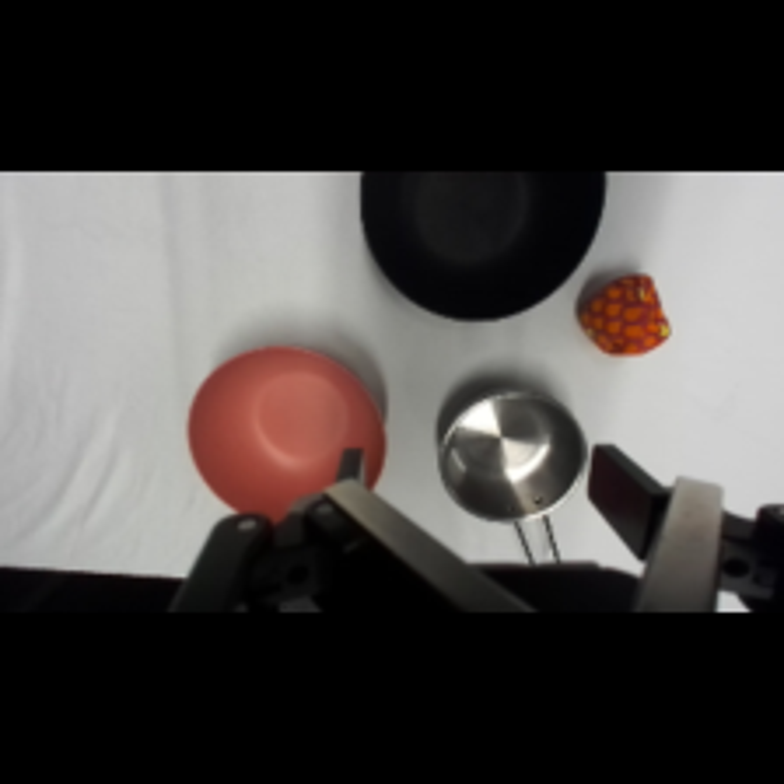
The steel bowl at 512,456 measures 12.8cm across.
The camera's distance to the steel bowl at 512,456 comes out to 42.9cm.
